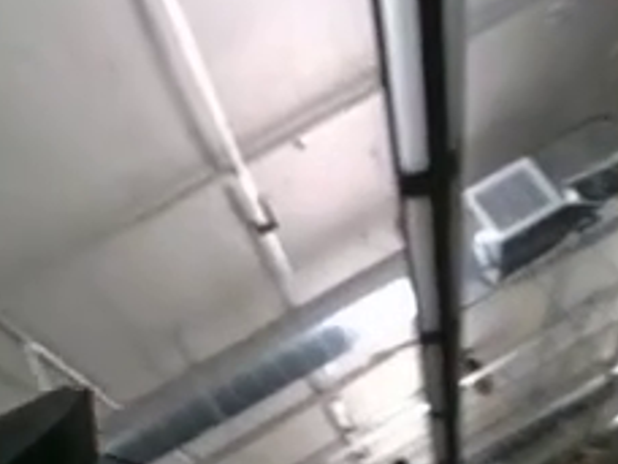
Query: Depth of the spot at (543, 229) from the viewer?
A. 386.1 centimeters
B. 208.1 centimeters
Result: A
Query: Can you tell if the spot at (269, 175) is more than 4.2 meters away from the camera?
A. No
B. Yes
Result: A
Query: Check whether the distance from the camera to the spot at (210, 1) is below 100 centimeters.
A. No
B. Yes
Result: A
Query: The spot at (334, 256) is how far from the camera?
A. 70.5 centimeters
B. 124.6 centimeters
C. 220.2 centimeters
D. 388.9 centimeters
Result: D
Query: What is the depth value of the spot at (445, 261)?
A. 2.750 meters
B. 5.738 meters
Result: A
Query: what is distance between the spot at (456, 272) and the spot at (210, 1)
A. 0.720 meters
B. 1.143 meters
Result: B
